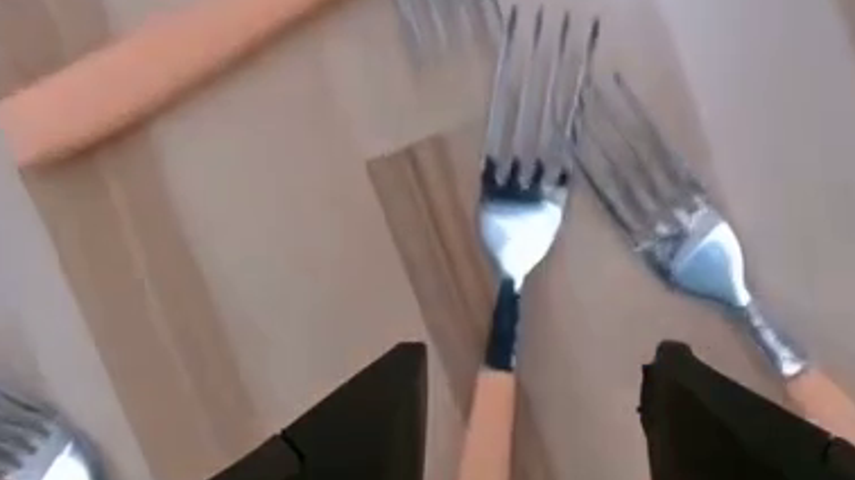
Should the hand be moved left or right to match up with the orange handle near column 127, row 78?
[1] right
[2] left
[2]
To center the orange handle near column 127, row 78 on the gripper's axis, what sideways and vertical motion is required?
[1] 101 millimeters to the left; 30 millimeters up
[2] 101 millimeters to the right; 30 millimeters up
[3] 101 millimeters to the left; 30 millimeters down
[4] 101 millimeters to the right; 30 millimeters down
[1]
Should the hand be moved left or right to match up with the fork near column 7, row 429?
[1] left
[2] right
[1]
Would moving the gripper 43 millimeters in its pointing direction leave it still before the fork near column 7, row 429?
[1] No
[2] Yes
[2]
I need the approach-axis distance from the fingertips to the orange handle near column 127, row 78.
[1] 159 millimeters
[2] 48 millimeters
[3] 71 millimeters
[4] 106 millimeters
[4]
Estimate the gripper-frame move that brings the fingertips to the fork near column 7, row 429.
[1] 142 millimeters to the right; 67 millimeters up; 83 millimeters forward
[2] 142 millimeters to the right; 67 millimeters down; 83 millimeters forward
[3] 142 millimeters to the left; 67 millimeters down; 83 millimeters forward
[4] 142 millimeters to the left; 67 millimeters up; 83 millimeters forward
[3]
